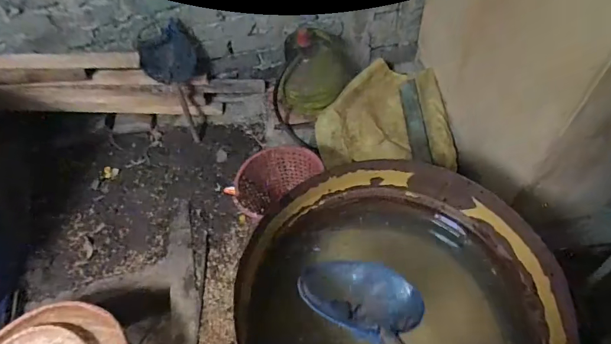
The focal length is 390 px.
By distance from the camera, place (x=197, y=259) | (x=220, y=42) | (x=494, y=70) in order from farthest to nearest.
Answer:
(x=220, y=42) → (x=197, y=259) → (x=494, y=70)

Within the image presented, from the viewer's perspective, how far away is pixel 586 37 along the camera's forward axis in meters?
0.86

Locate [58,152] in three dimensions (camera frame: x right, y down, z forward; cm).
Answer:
(-109.0, -8.5, 174.2)

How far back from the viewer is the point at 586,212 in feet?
4.91

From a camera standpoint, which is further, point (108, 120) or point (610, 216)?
point (108, 120)

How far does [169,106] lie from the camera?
65.73 inches

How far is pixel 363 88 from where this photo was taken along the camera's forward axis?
170.1cm

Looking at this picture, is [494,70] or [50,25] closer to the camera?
[494,70]

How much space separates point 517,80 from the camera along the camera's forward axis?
1.17m

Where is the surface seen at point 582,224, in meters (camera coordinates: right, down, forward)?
(1.072, 0.203, 1.527)

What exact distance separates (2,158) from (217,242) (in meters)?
1.03

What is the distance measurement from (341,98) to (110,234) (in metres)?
1.06

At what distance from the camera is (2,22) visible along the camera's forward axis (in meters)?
1.36

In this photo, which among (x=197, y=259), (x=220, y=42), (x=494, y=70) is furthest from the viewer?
(x=220, y=42)

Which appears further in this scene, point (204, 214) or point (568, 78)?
point (204, 214)

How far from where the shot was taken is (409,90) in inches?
67.90

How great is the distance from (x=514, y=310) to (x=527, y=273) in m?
0.13

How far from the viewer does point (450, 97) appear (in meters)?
1.56

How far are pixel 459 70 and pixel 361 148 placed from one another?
464mm

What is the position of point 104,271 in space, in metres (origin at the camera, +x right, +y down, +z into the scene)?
(-0.738, 0.363, 1.445)

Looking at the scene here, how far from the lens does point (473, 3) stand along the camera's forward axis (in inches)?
52.53

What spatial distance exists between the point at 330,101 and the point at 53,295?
1.24m

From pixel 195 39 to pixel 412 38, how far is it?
0.91 metres
